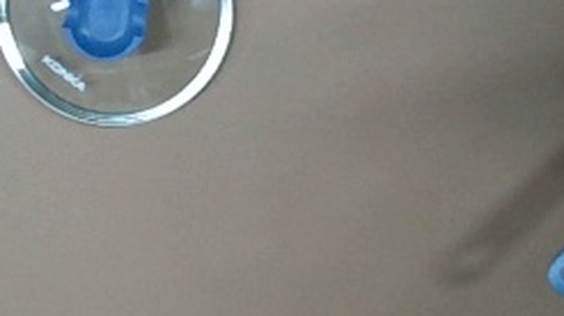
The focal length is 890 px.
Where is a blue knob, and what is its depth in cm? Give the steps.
Position in the image: (106, 21)
Opposite edges: (67, 9), (147, 20)
Size in pixels = √((147 - 67)² + (20 - 9)²) = 81 px
Actual size ≈ 5.4 cm
Distance = focal length × actual size / size in pixels = 890 × 5.4 / 81 = 59.3 cm
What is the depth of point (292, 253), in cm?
67.1
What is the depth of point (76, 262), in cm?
66.9
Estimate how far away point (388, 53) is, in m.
0.66
